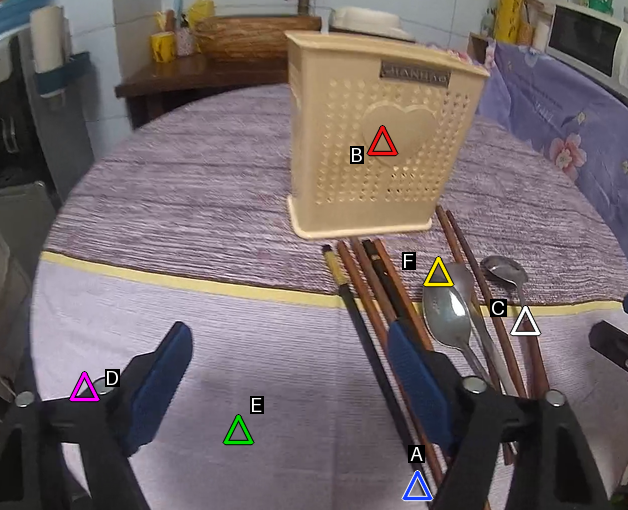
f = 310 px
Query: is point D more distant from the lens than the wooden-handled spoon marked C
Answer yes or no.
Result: no
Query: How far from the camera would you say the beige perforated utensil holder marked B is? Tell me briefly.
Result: Somewhere near 0.197 metres.
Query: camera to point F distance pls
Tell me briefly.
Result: Depth: 0.240 metres.
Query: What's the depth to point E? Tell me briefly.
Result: I'd estimate 0.147 metres.
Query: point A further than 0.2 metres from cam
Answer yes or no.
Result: no
